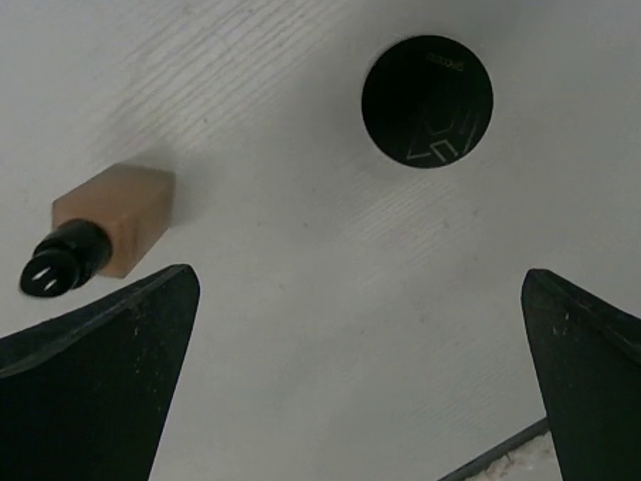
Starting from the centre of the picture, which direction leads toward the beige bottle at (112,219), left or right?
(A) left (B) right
(A)
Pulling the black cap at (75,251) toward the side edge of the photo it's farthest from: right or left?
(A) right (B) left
(A)
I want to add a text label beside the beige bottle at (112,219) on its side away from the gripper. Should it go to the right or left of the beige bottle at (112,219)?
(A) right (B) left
(B)
